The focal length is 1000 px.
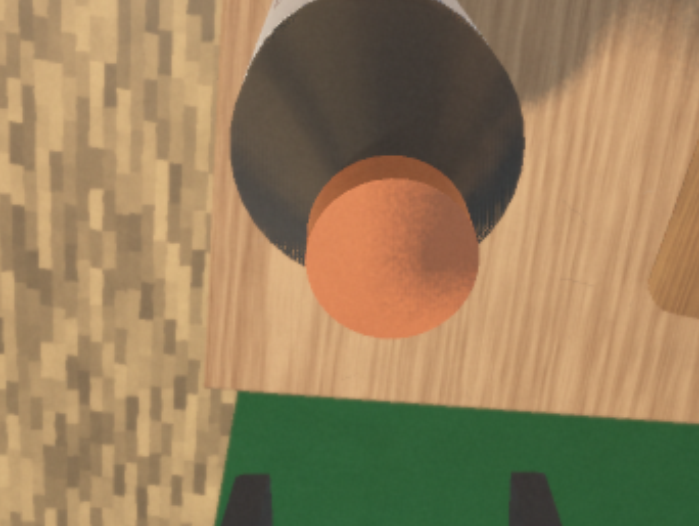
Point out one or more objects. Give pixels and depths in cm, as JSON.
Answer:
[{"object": "bottle", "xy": [364, 101], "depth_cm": 19.7}]

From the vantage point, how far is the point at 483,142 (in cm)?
20.8

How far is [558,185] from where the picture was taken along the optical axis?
1.295 feet

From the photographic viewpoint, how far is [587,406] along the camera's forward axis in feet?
1.428

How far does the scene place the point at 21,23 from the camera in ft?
3.942
